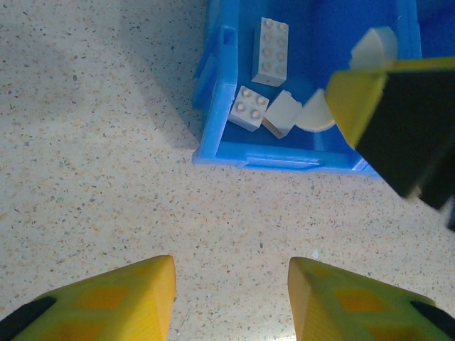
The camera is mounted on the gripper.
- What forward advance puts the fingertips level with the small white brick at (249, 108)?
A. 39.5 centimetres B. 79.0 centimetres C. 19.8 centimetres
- C
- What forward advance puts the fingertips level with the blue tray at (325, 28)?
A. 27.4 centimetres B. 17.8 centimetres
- A
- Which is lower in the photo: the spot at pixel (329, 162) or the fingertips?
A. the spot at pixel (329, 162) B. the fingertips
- B
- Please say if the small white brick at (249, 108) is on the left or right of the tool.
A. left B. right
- B
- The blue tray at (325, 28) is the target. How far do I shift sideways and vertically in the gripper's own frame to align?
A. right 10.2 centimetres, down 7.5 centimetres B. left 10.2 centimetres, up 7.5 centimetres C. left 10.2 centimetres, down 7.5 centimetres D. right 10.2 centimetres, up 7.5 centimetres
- D
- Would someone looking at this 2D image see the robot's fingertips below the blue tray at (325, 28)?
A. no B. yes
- B
